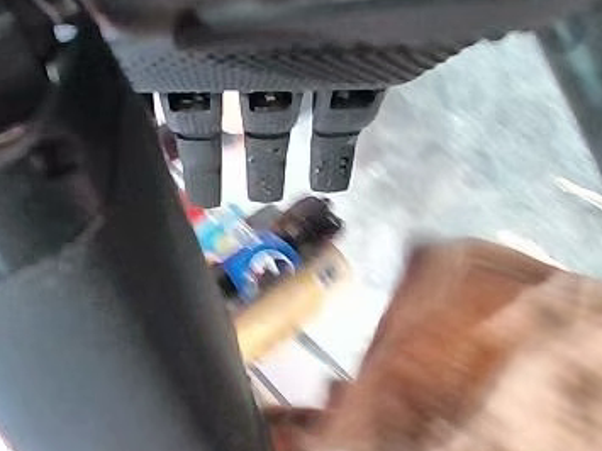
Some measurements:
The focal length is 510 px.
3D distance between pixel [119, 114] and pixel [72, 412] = 2 inches
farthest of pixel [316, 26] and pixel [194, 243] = Pixel [194, 243]
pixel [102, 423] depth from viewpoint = 3 inches
